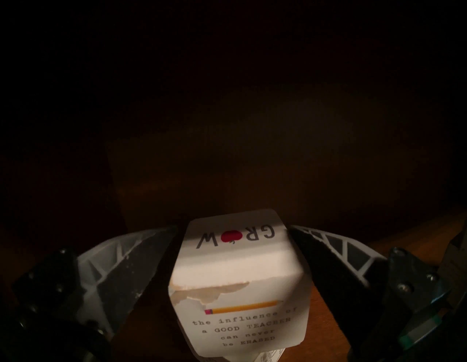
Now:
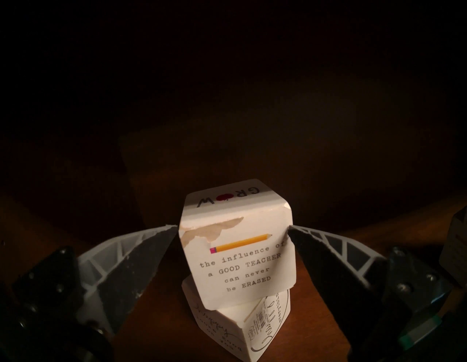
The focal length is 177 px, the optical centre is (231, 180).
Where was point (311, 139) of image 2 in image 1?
[312, 155]
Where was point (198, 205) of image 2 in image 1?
[198, 246]
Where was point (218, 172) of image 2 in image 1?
[212, 186]
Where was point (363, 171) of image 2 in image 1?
[360, 189]
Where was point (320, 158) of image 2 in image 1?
[319, 175]
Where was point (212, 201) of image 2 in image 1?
[216, 242]
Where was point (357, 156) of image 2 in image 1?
[355, 173]
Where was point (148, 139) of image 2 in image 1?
[137, 147]
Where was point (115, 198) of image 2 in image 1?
[98, 212]
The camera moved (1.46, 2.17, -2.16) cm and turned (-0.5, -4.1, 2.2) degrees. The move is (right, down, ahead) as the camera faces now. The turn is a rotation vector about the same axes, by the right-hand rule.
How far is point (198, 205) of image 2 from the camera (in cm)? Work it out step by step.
Same point in image 1: (198, 246)
Lens distortion: small
Corrected for the turn = (198, 246) rotated by (0.5, 4.1, -2.2) degrees = (214, 245)
Disparity in y = 245 - 205 = 40 px
Pixels from centre = 245 - 180 = 65 px
Depth = (focal length × move down - pixels from centre × move ahead) / disparity = (177 × 2.17 - 65 × (-2.16)) / 40 = (384.09 - (-140.4)) / 40 = 524.49 / 40 = 13.1 cm
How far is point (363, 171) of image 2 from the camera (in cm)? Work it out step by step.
Same point in image 1: (360, 189)
Lens distortion: too large to triangulate
Depth by eye ≈ 32.5 cm
